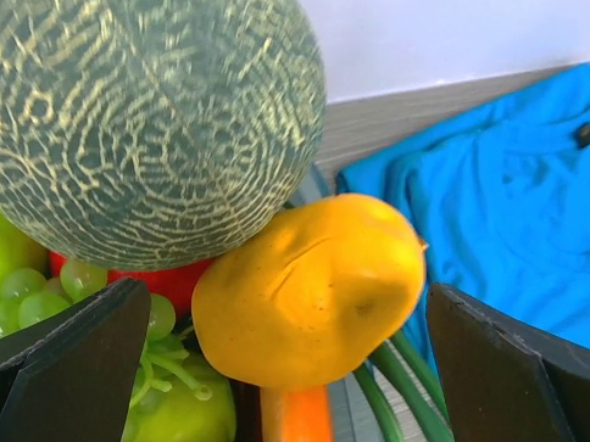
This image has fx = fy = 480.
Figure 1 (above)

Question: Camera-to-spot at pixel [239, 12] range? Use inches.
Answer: 4.9 in

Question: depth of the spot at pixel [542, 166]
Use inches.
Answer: 13.1 in

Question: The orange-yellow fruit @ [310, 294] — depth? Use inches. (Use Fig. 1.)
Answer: 5.9 in

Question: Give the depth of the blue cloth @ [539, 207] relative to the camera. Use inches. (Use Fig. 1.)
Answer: 12.7 in

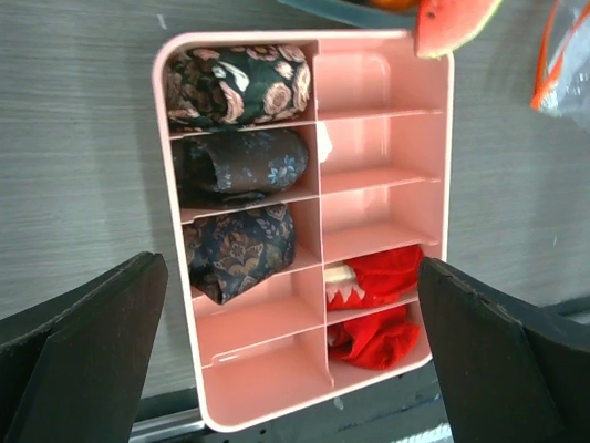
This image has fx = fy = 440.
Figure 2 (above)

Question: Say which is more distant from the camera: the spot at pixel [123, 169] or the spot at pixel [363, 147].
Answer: The spot at pixel [363, 147]

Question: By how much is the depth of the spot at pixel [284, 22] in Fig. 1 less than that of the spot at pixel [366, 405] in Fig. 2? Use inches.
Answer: 15.3 in

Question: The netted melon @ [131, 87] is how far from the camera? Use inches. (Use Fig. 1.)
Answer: 4.5 in

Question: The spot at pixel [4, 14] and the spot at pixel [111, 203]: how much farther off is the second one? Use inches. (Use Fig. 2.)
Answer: 2.4 in

